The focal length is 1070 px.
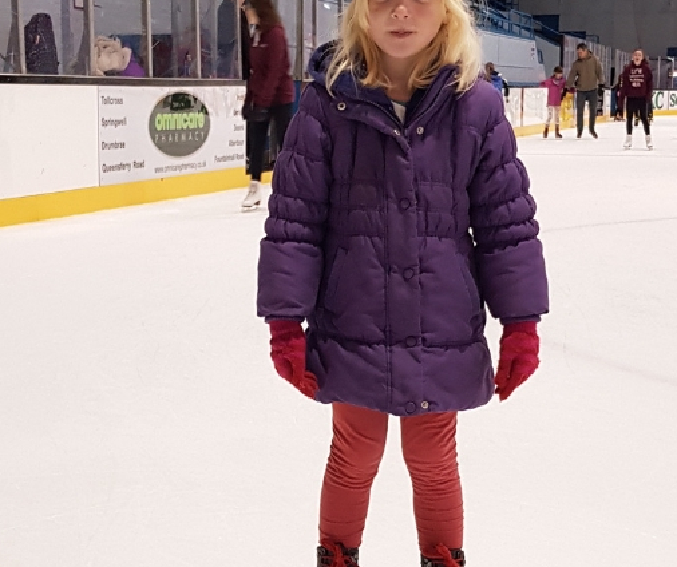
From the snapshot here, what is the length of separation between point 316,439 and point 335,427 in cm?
94

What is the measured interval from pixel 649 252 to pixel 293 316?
4.05 metres

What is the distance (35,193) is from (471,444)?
472cm

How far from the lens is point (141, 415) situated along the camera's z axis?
2539mm

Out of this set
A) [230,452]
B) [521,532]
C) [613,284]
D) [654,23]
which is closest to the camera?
[521,532]

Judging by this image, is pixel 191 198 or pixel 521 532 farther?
pixel 191 198

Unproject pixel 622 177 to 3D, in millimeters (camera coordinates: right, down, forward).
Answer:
(2412, -899, 9226)

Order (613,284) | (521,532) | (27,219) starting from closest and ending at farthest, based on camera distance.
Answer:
(521,532) → (613,284) → (27,219)

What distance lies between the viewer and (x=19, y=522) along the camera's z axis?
6.27 feet

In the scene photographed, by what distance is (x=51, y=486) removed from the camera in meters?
2.09

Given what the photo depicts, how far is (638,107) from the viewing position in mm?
13367

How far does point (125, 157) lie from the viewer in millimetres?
7494

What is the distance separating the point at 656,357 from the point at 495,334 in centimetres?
54

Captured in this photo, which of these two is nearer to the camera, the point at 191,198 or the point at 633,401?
the point at 633,401

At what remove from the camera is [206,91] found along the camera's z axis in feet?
28.6

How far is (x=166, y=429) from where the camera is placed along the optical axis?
2435 millimetres

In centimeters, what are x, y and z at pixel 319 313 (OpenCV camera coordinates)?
(-3, 4, 141)

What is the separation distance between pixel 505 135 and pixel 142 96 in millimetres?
6684

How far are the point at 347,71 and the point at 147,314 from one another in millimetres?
2438

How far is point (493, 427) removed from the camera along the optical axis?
2477 mm

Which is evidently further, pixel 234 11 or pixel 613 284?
pixel 234 11

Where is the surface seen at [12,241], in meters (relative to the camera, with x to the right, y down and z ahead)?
(-1.68, -0.22, 5.51)

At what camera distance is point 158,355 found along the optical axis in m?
3.13
